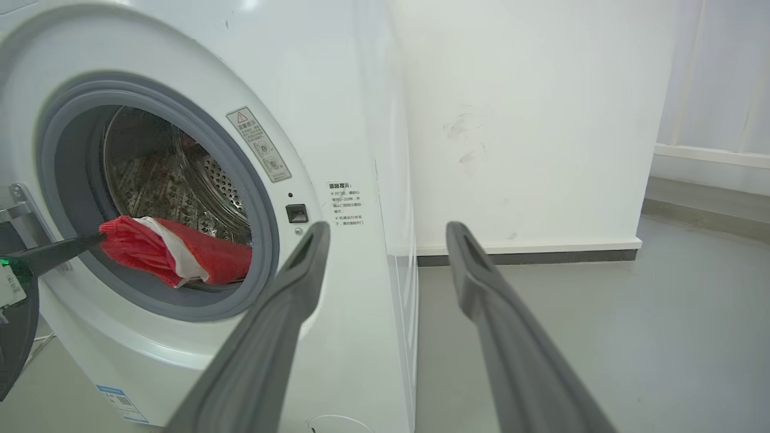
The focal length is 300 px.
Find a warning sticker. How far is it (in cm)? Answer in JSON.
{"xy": [242, 118], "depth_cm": 30.3}
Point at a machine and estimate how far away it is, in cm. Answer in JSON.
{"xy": [201, 113], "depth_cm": 30.6}
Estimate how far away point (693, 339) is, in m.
0.649
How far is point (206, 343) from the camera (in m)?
0.466
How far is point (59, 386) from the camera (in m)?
0.723
